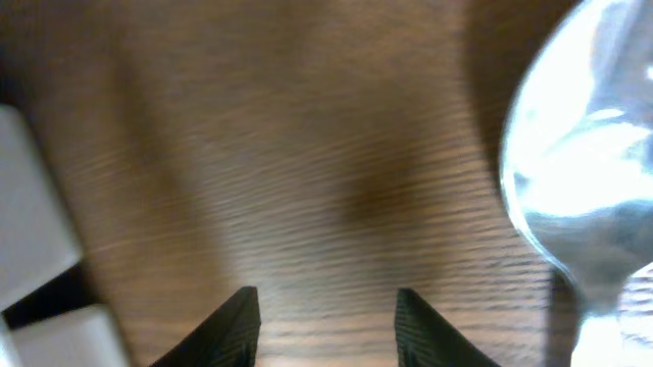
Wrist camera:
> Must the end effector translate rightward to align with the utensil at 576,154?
Yes
